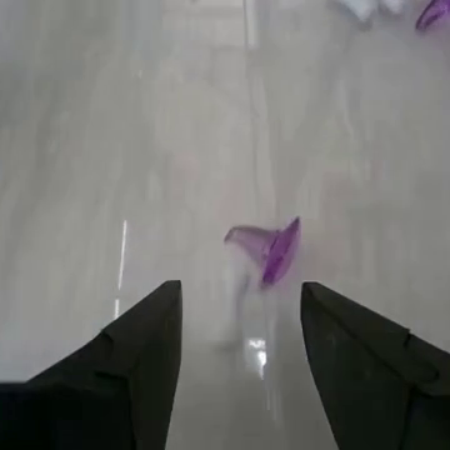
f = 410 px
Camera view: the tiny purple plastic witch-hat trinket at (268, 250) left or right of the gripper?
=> Right, no doubt.
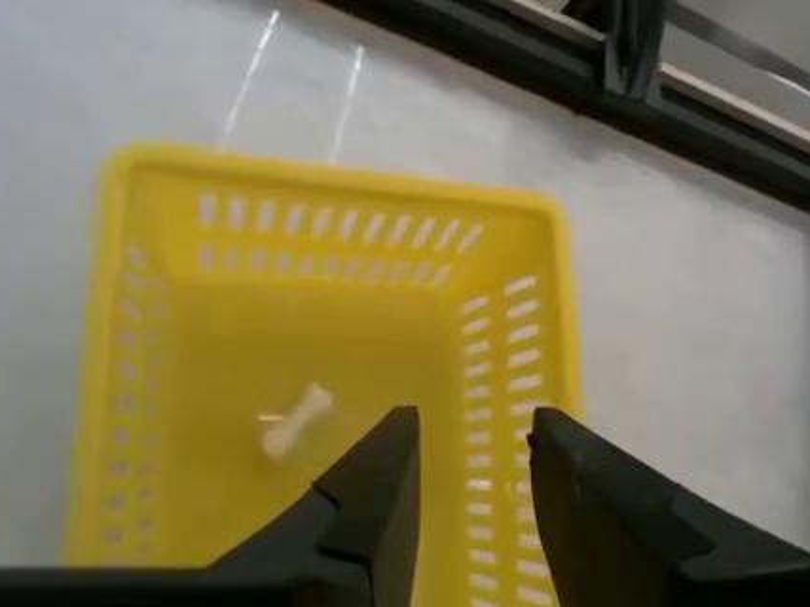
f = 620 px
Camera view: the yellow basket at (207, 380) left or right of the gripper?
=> Left, no doubt.
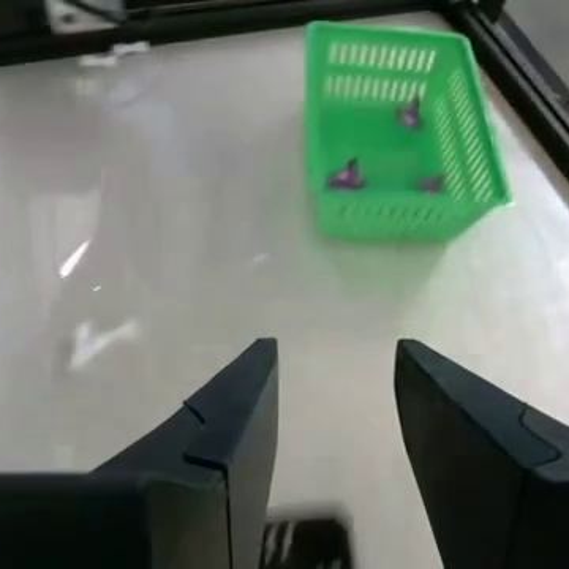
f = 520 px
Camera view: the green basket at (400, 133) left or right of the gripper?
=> Right, no doubt.
